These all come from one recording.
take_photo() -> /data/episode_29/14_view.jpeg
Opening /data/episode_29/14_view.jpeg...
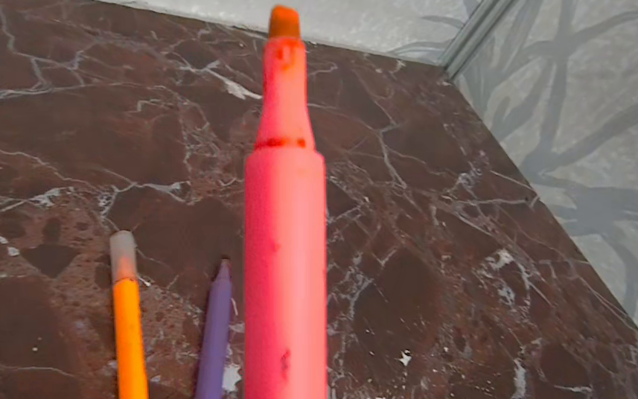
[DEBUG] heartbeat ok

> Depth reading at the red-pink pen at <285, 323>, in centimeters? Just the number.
8.3
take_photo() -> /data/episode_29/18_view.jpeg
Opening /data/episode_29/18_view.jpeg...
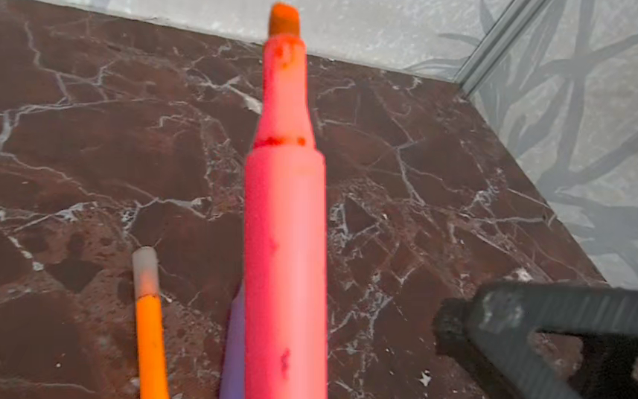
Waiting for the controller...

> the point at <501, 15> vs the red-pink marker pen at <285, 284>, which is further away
point at <501, 15>
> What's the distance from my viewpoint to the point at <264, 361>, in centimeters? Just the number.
8.3
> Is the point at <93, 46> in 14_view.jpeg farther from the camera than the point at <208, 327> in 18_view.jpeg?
Yep.
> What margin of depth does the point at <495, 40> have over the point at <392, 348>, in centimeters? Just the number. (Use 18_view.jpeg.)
45.8
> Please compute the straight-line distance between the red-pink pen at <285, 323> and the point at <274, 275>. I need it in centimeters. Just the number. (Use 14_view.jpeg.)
0.8
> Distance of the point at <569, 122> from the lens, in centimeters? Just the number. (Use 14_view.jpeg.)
77.9
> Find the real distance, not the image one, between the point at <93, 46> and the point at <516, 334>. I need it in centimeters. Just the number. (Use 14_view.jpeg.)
46.7
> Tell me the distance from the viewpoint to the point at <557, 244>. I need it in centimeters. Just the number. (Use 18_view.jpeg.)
66.3
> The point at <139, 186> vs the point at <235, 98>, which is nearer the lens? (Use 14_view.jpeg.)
point at <139, 186>
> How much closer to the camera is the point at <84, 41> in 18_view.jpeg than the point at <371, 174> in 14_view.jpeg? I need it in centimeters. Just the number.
10.2
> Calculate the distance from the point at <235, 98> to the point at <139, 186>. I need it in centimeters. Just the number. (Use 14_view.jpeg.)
16.4
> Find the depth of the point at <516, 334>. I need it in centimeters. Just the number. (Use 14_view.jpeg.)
49.7
